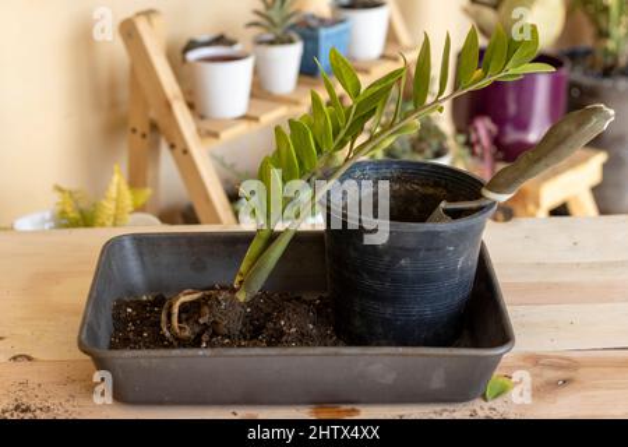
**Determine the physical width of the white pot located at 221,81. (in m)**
~0.10 metres

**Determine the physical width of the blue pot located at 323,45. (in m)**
~0.09 metres

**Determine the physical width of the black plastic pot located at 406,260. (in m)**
~0.16 metres

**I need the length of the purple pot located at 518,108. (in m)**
~0.19 metres

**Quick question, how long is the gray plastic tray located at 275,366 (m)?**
~0.35 metres

